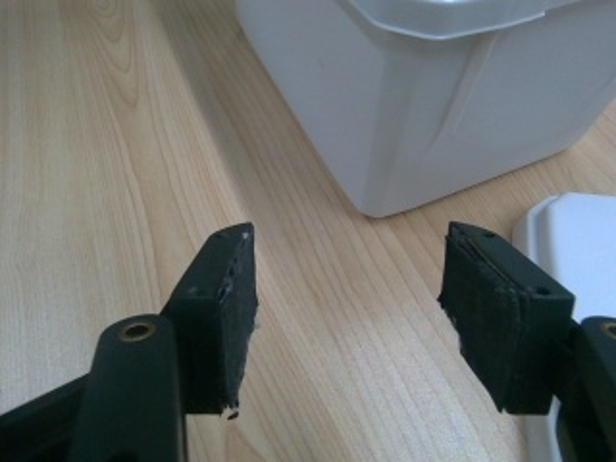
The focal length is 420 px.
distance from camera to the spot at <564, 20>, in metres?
About 0.148 metres.
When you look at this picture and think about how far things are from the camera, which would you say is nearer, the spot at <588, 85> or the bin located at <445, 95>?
The closer one is the bin located at <445, 95>.
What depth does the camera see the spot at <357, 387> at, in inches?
Its depth is about 7.2 inches.
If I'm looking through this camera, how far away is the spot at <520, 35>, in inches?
5.7 inches.
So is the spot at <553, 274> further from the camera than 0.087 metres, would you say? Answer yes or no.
yes
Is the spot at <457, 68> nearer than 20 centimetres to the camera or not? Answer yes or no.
yes
